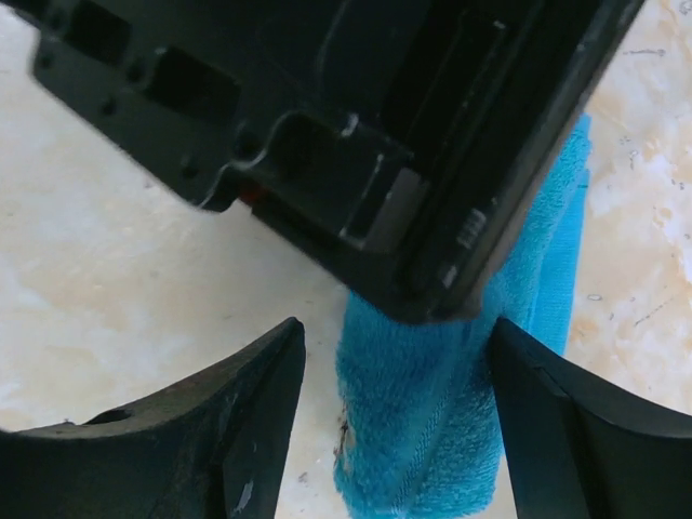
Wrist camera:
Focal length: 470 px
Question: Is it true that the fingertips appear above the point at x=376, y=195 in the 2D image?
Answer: no

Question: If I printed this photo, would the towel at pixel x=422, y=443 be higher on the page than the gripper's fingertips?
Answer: no

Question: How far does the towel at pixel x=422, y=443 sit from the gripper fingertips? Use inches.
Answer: 1.4in

